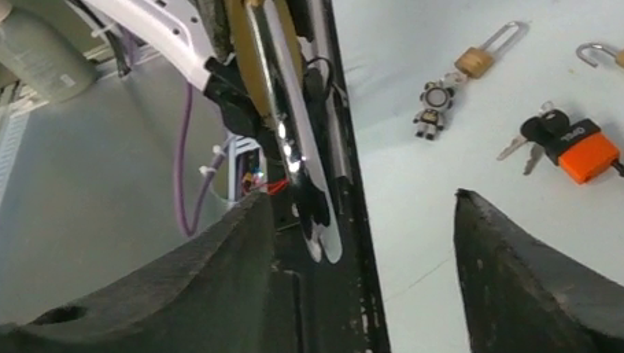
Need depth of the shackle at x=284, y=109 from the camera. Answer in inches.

Approximately 5.0 in.

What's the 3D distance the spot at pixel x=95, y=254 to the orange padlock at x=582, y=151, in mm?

It comes to 505 mm.

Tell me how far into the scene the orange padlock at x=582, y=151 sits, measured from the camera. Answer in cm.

The orange padlock at x=582, y=151 sits about 45.4 cm away.

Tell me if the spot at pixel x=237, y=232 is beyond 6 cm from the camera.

Yes.

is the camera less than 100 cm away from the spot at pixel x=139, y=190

Yes.

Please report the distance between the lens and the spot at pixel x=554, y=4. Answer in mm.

I'd say 577 mm.

